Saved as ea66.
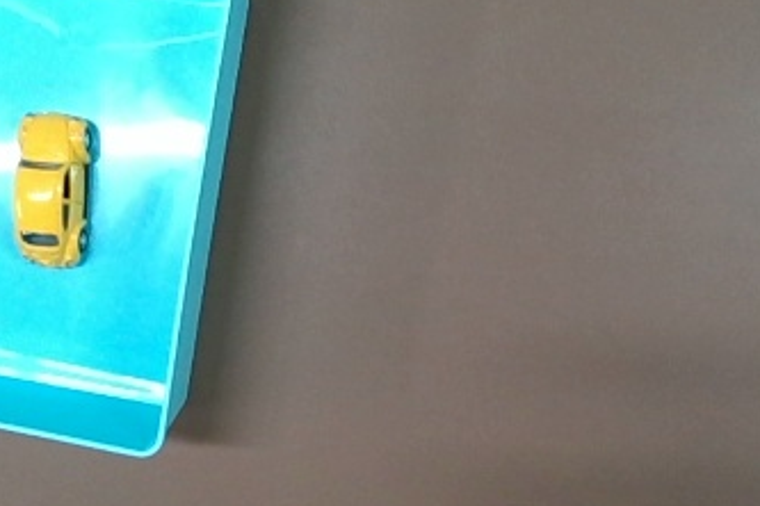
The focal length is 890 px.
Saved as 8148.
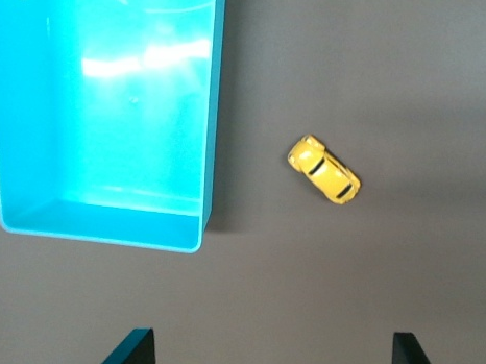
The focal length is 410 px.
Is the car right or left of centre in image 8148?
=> right
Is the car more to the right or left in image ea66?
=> left
